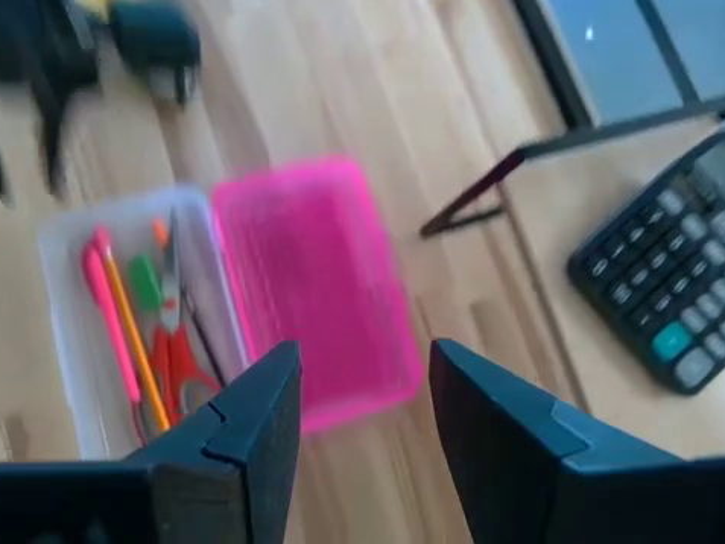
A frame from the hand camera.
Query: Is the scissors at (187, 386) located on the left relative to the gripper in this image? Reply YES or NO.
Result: YES
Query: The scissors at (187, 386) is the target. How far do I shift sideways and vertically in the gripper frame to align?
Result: left 4.8 in, down 6.5 in
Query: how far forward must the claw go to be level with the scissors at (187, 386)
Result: approx. 9.5 in
